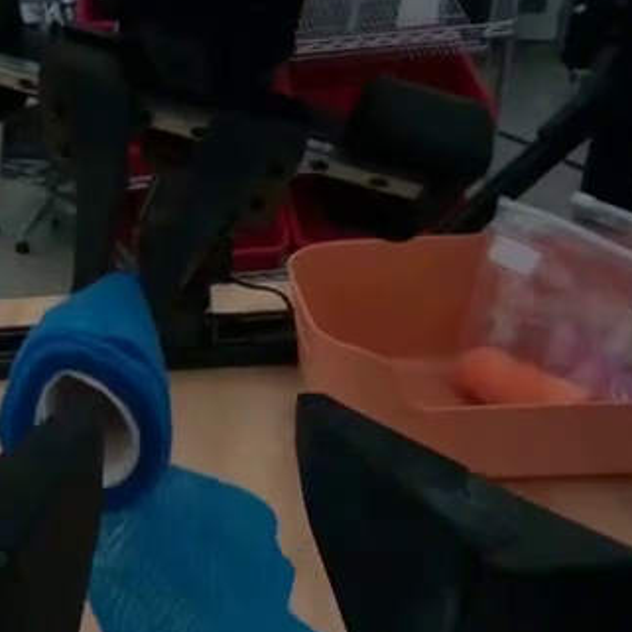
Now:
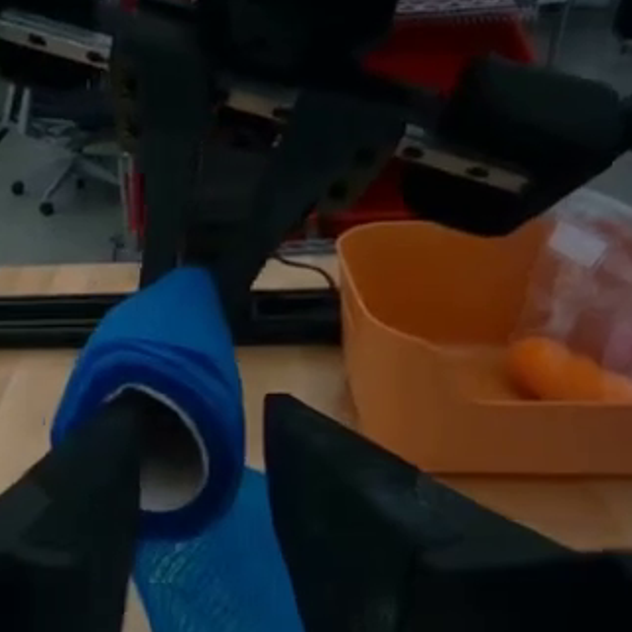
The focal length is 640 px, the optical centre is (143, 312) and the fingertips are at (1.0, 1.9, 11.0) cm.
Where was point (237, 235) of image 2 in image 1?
[166, 245]
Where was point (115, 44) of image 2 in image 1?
[42, 70]
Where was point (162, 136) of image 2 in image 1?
[92, 158]
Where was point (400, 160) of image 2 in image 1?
[311, 174]
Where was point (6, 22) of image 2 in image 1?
out of view
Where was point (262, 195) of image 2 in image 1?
[187, 209]
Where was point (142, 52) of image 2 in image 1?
[67, 77]
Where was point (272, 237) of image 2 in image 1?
[198, 246]
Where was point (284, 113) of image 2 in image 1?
[202, 132]
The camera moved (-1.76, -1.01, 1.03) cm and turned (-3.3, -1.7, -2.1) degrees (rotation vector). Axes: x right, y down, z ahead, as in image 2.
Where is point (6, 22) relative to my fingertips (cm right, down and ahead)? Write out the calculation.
In image 1: out of view, so can't triangulate
Estimated depth ≈ 19.1 cm
Right of the camera = (x - centre x) × depth / focal length = (6 - 143) × 19.1 / 640 = -4.1 cm
Down from the camera = (y - centre y) × depth / focal length = (22 - 312) × 19.1 / 640 = -8.7 cm
Offset = (right, down, depth) - fingertips = (-4.1, -8.7, 19.1) - (1.0, 1.9, 11.0) = (-5.1, -10.6, 8.1) cm
Would the fingertips close on that exact spot? no
